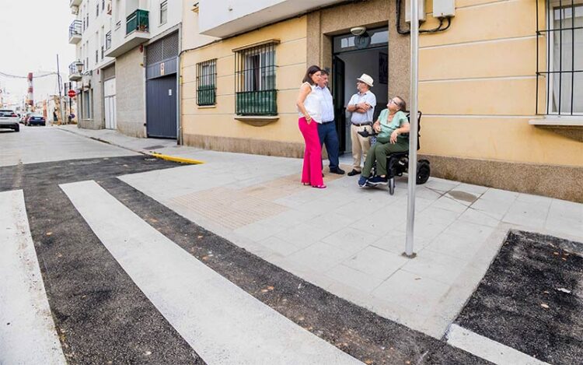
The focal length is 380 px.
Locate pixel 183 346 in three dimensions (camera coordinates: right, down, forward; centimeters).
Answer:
(-64, 98, 228)

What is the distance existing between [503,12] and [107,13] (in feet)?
79.1

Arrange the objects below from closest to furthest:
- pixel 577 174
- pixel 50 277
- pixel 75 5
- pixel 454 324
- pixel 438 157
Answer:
pixel 454 324 < pixel 50 277 < pixel 577 174 < pixel 438 157 < pixel 75 5

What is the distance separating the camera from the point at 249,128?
10664 mm

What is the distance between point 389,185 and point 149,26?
14931 millimetres

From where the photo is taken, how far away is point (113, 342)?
2305mm

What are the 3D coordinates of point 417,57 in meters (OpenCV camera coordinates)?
(1.05, -1.04, 3.22)

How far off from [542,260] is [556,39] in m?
3.74

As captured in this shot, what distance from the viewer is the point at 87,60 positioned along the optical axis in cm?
3033

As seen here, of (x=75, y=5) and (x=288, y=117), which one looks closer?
(x=288, y=117)

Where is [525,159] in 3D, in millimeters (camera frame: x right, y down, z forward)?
(3486, -335, 5699)

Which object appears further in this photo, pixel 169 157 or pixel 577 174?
pixel 169 157

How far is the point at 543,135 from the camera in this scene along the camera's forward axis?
5512mm

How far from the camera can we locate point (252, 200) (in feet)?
18.4

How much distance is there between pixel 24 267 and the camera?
339 cm

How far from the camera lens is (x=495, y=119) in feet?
19.6

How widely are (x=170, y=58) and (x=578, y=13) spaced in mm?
13393

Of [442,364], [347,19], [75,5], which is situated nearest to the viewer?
[442,364]

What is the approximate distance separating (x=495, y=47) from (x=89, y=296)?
627 centimetres

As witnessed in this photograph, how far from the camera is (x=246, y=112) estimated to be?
34.9 feet

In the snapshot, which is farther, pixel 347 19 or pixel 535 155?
pixel 347 19

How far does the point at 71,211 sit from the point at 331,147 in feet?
14.2

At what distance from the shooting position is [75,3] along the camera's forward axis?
33.4 metres
